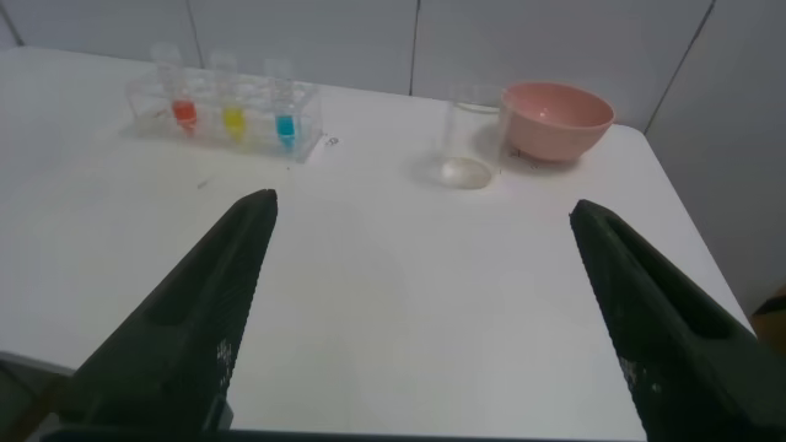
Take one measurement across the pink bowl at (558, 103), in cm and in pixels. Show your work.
Physical size ≈ 12.9 cm
Edge pixels: (500, 114), (607, 130)
Size in the image = √((607 − 500)² + (130 − 114)²) = 108 px
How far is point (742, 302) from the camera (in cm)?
85.8
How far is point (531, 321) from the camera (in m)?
0.355
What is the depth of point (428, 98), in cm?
69.4
